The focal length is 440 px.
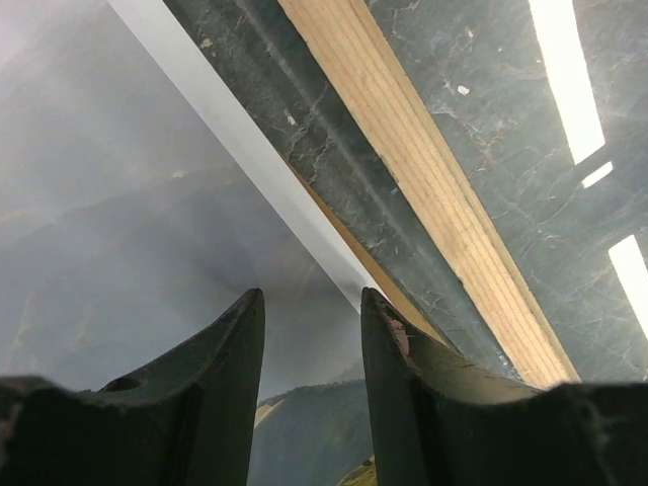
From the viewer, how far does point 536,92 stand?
135 mm

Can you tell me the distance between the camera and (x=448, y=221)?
0.477ft

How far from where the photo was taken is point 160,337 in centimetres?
16.1

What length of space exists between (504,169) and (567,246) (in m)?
0.039

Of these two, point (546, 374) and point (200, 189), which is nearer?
point (200, 189)

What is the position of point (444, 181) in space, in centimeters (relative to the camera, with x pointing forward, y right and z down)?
(14.1, 3.9, -2.0)

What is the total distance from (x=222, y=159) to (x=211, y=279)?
4.3 cm

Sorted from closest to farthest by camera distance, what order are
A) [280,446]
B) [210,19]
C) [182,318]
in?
[210,19] → [182,318] → [280,446]

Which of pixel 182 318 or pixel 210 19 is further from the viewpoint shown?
pixel 182 318

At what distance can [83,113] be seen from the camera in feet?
0.428

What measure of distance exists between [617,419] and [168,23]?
134mm

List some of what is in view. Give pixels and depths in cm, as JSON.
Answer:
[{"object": "wooden rail", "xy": [428, 182], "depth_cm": 14.0}]

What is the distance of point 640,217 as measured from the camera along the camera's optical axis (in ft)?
0.503

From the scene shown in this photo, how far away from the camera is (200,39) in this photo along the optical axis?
12.5 cm

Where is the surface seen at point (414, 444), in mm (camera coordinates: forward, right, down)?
(68, 14, 31)

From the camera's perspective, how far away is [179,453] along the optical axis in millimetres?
57

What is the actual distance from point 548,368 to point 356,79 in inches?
5.14

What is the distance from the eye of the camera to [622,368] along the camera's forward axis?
0.179 meters
